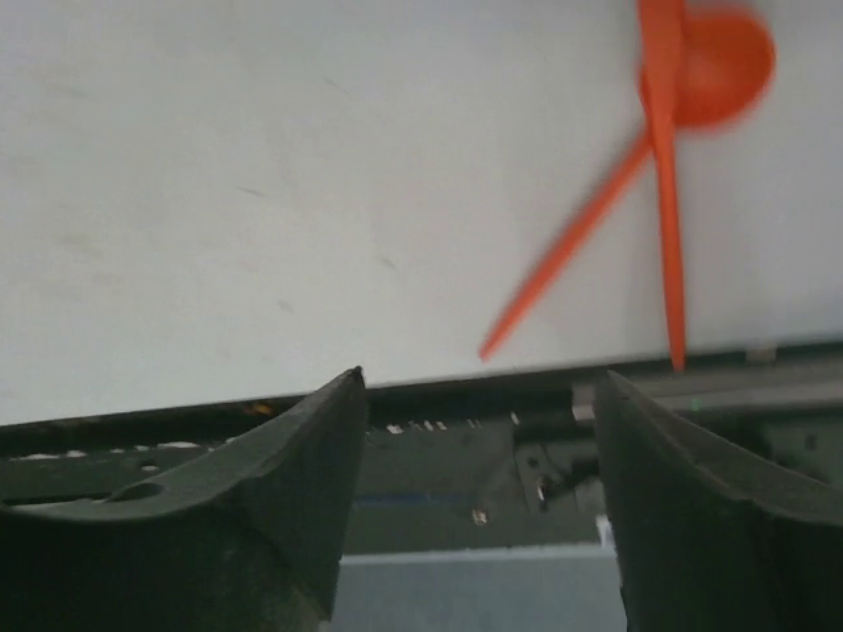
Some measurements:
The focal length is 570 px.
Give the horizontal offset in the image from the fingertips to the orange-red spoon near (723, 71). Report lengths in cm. 7.8 cm to the right
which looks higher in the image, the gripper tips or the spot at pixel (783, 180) the spot at pixel (783, 180)
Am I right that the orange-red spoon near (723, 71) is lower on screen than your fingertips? no
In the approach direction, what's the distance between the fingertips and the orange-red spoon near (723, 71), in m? ~0.093 m
